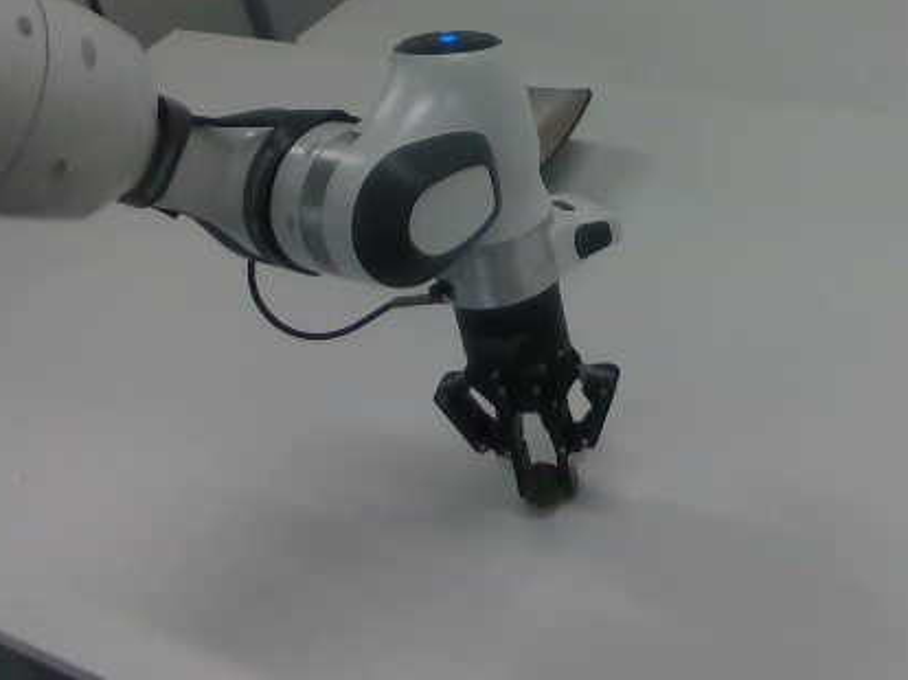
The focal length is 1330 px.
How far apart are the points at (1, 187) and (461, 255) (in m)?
0.332
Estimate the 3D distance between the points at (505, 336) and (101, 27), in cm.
37.1
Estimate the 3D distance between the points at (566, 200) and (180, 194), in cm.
27.0
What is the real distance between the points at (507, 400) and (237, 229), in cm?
23.2
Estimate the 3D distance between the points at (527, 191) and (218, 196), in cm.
19.3
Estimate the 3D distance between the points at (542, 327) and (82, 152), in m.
0.380
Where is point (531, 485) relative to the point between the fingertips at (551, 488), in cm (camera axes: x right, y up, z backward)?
-1.5, 0.2, 0.1
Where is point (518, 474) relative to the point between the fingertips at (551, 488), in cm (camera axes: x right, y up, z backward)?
-2.3, 1.3, 1.5
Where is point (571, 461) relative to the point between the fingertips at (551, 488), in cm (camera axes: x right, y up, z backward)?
1.5, 2.5, 2.3
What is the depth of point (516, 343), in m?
0.895
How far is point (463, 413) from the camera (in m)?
0.957
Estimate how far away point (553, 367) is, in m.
0.929
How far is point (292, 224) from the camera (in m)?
0.792
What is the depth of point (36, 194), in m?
0.594
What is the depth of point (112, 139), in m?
0.607
